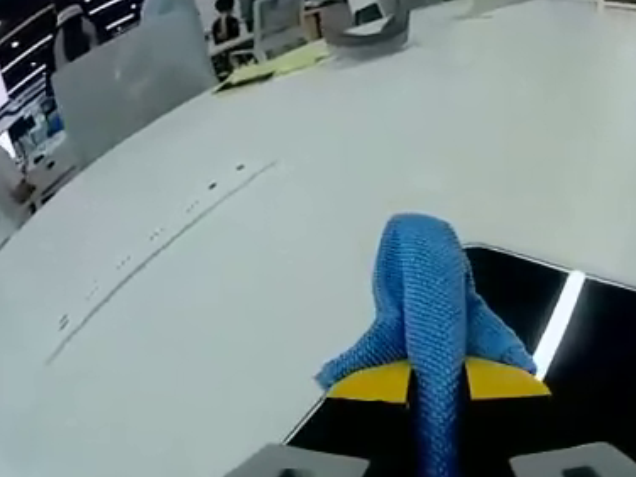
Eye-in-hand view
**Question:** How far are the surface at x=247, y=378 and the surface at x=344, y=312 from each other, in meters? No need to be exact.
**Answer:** 0.06

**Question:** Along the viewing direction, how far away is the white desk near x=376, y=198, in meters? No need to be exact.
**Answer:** 0.23

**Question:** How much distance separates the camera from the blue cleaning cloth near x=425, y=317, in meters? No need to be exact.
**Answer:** 0.11

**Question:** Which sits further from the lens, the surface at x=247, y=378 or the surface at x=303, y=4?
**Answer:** surface at x=303, y=4

